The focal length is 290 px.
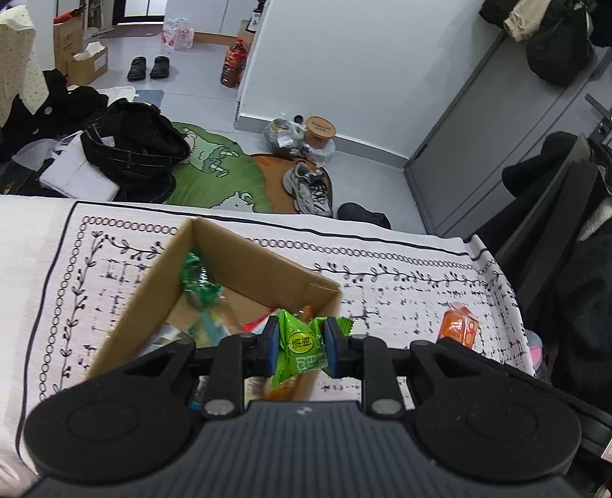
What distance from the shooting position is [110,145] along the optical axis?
65.8cm

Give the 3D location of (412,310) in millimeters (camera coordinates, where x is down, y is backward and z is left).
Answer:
(76, -367, -150)

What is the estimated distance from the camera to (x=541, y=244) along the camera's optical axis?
1.209ft

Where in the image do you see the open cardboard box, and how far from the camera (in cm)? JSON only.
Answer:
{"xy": [245, 264], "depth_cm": 26.6}

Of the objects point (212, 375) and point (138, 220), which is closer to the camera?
point (212, 375)

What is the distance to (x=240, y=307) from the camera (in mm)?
304

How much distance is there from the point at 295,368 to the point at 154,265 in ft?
0.47

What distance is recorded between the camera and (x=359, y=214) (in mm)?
1045

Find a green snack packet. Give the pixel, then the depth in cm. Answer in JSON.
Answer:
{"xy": [300, 345], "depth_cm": 13.6}

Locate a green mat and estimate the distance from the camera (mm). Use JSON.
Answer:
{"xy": [214, 172], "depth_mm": 996}

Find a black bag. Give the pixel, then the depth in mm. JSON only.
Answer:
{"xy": [134, 146], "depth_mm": 737}

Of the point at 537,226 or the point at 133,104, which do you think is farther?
the point at 133,104

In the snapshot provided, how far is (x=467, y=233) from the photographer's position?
102.7 centimetres

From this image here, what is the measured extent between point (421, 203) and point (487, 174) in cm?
41.6

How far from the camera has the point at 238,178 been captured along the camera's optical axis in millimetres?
1015

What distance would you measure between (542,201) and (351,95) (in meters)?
0.96

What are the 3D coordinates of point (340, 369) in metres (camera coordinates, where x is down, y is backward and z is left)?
(0.041, -0.097, -0.014)

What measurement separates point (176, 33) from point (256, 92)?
1.17m

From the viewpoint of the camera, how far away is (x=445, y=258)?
0.44 metres

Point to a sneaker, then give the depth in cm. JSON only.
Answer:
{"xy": [310, 188], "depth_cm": 97.1}

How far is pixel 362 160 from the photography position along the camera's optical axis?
1.37 m

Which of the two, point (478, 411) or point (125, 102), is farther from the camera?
point (125, 102)
